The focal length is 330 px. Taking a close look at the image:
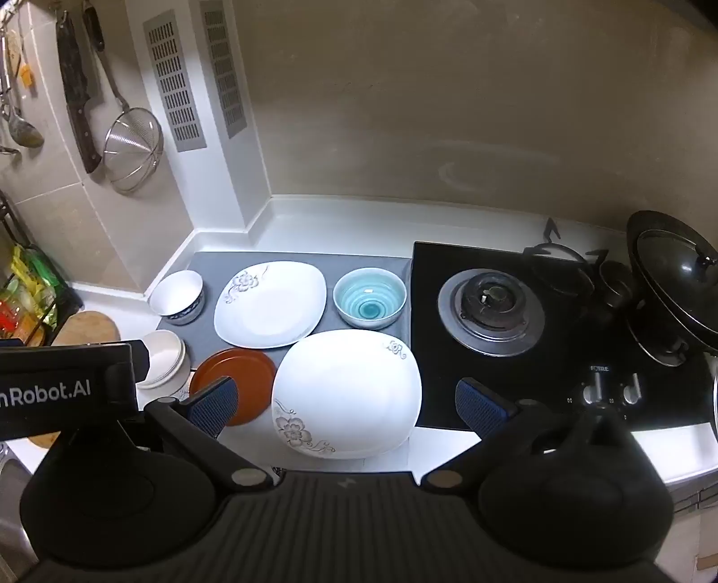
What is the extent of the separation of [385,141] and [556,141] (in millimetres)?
370

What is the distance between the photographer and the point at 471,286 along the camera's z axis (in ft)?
1.854

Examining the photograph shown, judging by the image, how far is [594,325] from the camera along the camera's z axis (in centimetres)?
52.2

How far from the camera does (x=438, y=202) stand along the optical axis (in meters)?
0.727

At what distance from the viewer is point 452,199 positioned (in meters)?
0.715

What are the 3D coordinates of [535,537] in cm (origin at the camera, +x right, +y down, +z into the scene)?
(2.9, 3.7, 3.7)

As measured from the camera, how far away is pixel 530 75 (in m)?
0.459

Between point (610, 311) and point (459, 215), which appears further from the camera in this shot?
point (459, 215)

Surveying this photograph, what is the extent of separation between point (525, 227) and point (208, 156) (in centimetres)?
71.4

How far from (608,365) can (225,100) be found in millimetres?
874

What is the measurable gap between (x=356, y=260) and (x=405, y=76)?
38.6 centimetres

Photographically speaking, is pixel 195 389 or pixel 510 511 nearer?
pixel 510 511

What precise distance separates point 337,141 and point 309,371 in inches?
18.95

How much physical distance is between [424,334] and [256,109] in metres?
0.586

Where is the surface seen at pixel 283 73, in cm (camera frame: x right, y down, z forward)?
(-13.6, -46.7, 56.1)

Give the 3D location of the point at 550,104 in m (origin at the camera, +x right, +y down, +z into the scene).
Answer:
(0.395, -0.390, 0.488)

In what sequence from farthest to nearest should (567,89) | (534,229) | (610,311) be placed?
(534,229)
(610,311)
(567,89)

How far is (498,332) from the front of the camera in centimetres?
52.5

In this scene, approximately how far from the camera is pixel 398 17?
1.442 feet

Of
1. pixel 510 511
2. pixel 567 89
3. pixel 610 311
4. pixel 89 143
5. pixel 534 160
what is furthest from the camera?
pixel 534 160

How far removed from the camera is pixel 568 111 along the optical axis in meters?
0.484

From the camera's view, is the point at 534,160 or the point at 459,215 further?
the point at 459,215

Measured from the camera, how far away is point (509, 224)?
0.707 metres
